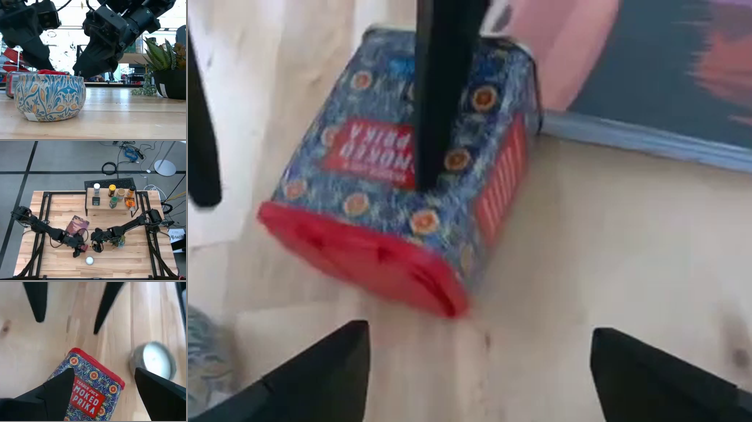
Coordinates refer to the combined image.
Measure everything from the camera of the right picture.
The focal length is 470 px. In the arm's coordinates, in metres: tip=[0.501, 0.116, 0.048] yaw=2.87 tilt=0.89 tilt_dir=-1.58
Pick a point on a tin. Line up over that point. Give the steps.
Tin: pixel (402, 166)
Where the gripper would land: (517, 387)
Gap right in the picture ≈ -0.023 m
Gap up in the picture ≈ 0.056 m
Picture right, in the arm's axes = (cos(yaw), sin(yaw)) = (cos(2.87), sin(2.87)) = (-0.963, 0.268)
Picture up, in the arm's axes = (-sin(yaw), cos(yaw)) = (-0.268, -0.963)
Move = gap right × picture right + gap up × picture up = -0.023 × (-0.963, 0.268) + 0.056 × (-0.268, -0.963) = (0.007, -0.060) m
Goal = tip + move = (0.501, 0.116) + (0.007, -0.060) = (0.508, 0.056) m
Distance to move = √(0.007² + (-0.060)²) = 0.060 m
Lined up already (within 0.02 m)? 0.060 ≥ 0.02, so no
